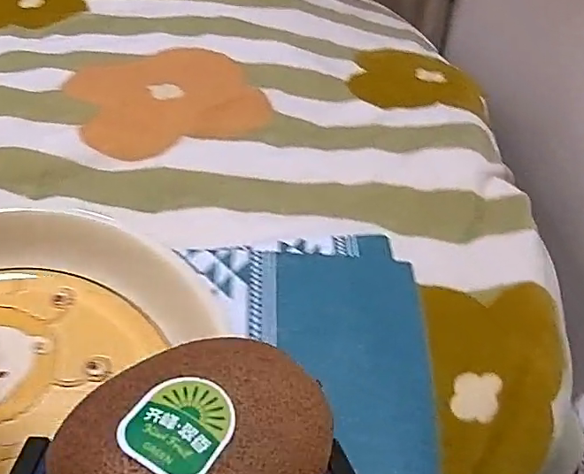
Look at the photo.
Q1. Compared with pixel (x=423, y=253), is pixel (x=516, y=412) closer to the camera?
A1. yes

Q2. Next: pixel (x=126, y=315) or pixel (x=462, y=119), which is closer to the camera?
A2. pixel (x=126, y=315)

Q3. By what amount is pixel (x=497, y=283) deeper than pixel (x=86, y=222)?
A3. 0.299 m

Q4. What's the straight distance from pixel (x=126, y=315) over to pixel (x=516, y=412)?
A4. 0.377 m

